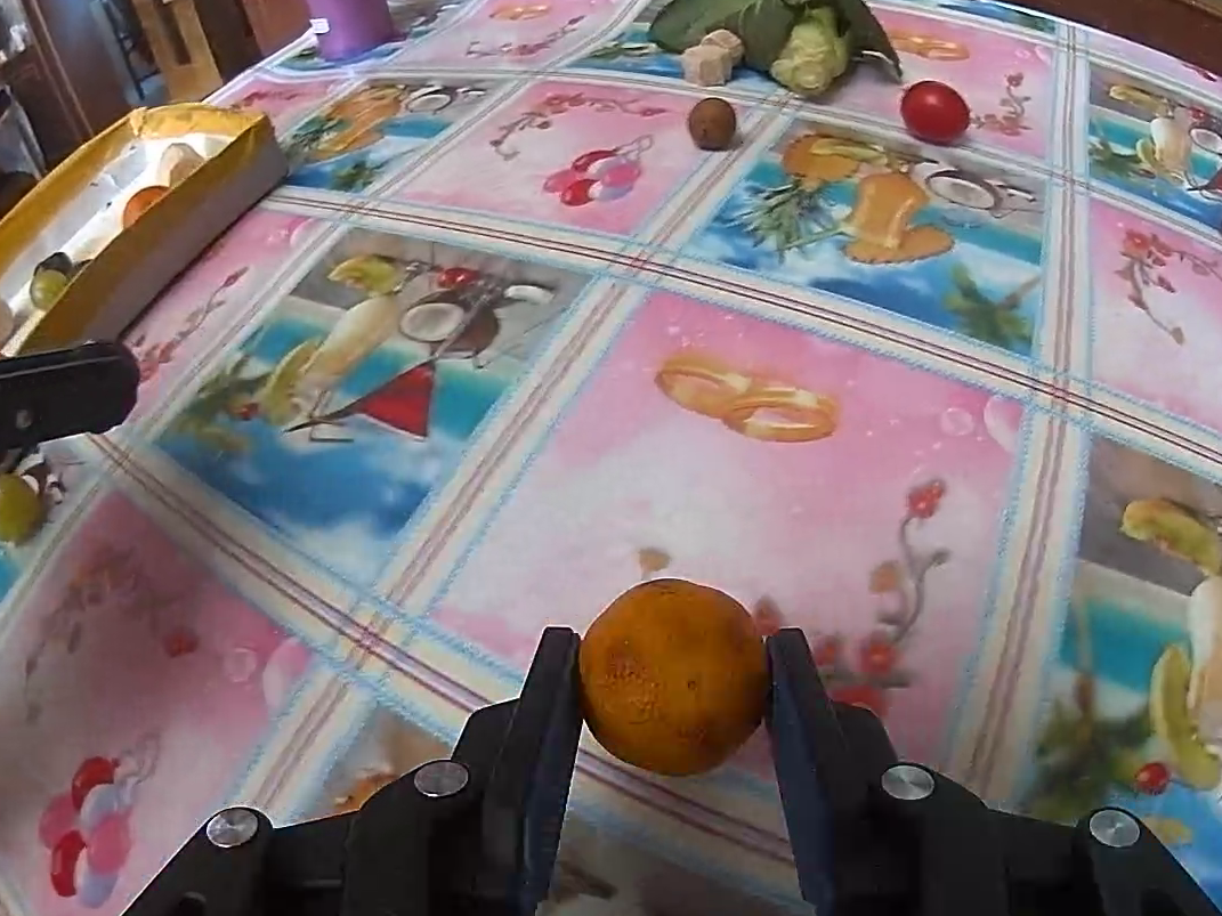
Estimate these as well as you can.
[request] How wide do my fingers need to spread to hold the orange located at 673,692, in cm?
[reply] I'd say 3.0 centimetres.
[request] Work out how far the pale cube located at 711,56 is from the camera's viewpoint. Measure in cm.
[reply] 31.6 centimetres or so.
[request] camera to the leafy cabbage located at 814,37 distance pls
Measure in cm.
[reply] It's roughly 29.1 centimetres from the lens.
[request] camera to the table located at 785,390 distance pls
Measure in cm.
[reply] Close to 19.9 centimetres.
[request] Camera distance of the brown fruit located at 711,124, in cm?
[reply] The camera is 27.1 centimetres from the brown fruit located at 711,124.
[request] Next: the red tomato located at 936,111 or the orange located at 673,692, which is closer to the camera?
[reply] The orange is the nearer one.
